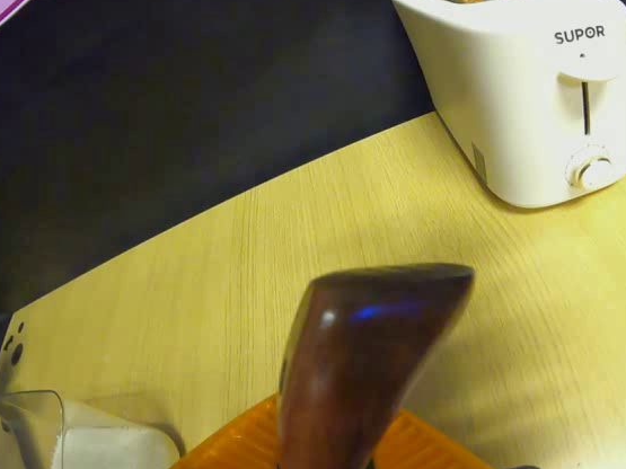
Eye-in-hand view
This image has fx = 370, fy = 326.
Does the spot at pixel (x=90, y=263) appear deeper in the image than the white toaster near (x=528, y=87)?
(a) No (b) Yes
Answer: b
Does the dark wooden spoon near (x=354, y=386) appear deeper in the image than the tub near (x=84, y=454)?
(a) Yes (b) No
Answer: b
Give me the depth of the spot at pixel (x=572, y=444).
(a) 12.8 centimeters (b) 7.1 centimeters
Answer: a
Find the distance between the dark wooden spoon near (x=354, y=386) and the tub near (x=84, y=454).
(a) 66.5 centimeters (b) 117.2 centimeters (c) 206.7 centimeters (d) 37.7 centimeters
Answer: d
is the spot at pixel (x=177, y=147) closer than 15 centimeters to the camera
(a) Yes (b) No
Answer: b
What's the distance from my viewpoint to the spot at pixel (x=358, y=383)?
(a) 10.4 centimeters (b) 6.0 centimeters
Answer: b
